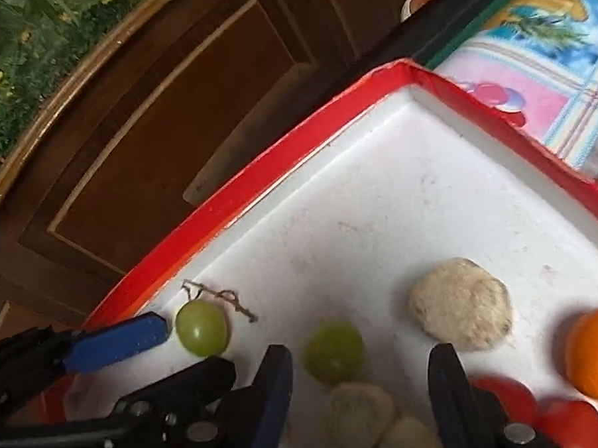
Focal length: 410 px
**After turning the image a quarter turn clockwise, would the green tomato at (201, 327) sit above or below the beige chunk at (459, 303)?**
Above.

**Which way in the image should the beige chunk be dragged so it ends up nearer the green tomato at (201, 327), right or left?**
Left.

